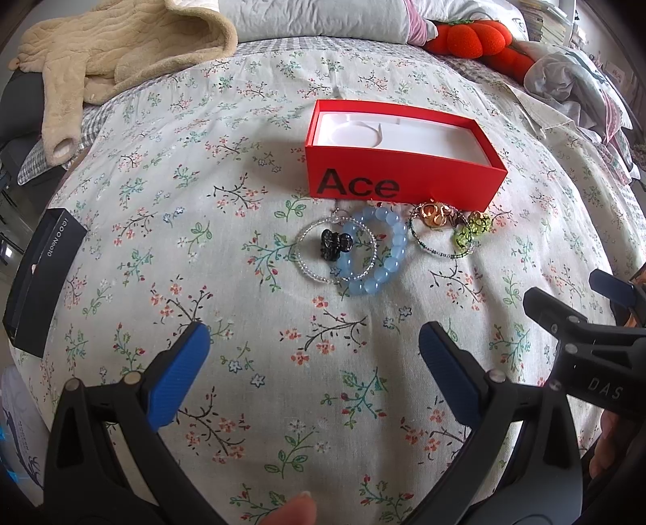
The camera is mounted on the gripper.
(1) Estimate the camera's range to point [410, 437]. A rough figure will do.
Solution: 12 cm
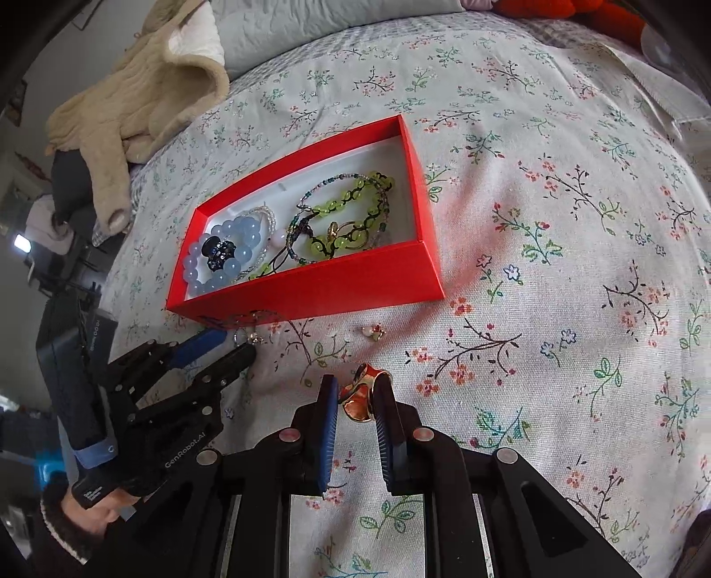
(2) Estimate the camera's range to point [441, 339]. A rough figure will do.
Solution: 14 cm
